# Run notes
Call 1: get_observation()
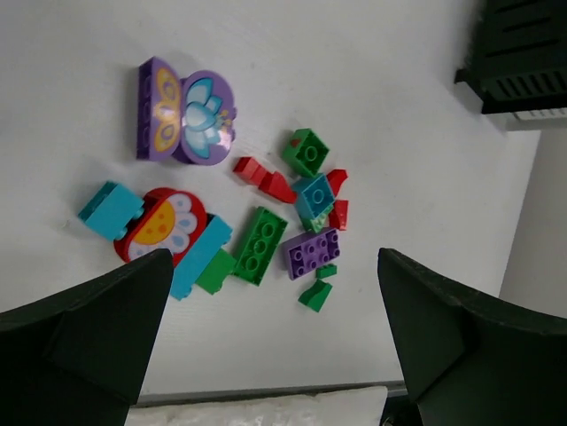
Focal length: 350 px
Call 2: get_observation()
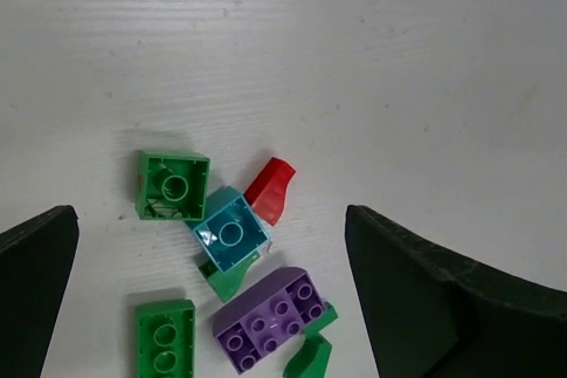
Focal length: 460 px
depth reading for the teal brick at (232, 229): 24 cm
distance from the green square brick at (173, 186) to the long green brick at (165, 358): 10 cm
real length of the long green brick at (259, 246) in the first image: 6 cm
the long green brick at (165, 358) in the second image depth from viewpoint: 25 cm
